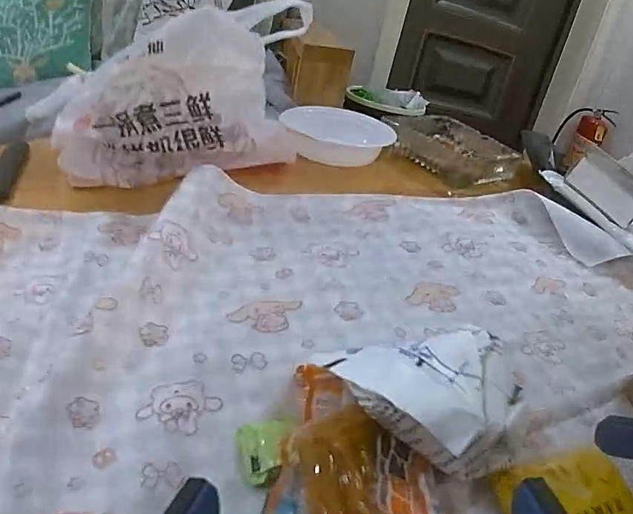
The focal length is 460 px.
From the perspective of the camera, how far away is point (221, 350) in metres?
0.269

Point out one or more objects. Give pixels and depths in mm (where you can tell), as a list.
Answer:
- white pack (433, 394): 185 mm
- white bowl (338, 135): 550 mm
- glass dish (455, 150)
- small green pack (260, 450): 206 mm
- yellow pack (585, 505): 184 mm
- patterned tablecloth (35, 320): 265 mm

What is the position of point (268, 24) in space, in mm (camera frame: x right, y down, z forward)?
(-179, -802, 1401)

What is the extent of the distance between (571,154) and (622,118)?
1.065 ft

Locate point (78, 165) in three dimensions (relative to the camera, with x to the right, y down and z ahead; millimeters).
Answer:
(-226, -98, 387)

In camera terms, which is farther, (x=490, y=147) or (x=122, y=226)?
(x=490, y=147)

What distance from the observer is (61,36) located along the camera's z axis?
1163 millimetres

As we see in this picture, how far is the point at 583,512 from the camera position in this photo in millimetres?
180

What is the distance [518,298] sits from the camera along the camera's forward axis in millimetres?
365

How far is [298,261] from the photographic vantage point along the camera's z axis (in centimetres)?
35.7

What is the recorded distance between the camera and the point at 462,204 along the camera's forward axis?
0.491 meters

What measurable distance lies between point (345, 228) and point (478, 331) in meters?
0.214

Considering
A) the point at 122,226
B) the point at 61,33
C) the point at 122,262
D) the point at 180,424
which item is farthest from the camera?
the point at 61,33

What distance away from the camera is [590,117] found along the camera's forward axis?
177.4cm

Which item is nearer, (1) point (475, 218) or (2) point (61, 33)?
(1) point (475, 218)

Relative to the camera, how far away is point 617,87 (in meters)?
1.715

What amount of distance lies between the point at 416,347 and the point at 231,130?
0.900ft

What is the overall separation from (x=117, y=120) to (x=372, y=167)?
11.74 inches
